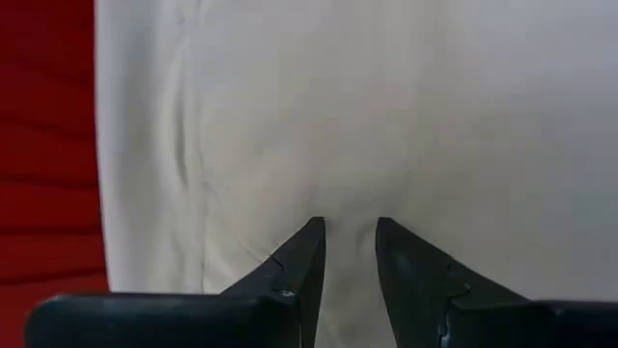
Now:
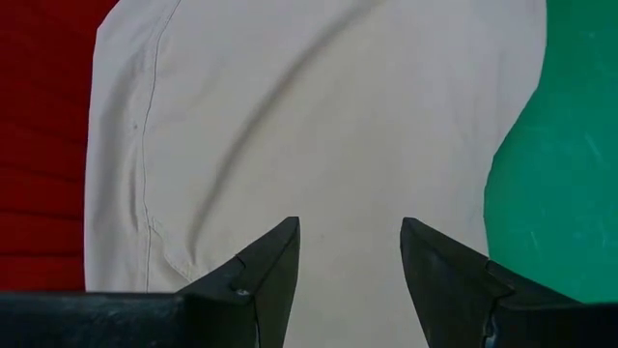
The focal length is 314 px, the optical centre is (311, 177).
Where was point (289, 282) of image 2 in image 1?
on the gripper
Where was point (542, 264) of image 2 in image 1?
out of view
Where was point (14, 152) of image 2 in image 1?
[31, 46]
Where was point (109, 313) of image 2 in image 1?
on the gripper
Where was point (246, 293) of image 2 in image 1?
on the gripper
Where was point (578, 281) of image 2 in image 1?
out of view
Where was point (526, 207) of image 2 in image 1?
out of view
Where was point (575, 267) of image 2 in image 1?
out of view
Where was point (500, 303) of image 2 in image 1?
on the gripper
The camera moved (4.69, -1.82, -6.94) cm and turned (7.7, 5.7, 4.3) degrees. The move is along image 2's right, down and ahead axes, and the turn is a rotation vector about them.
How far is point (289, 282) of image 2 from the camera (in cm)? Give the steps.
Match in image 1: it moves with the camera, so can't triangulate
Estimated depth ≈ 8.7 cm
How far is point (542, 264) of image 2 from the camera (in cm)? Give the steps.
Match in image 1: out of view, so can't triangulate
Estimated depth ≈ 20.5 cm
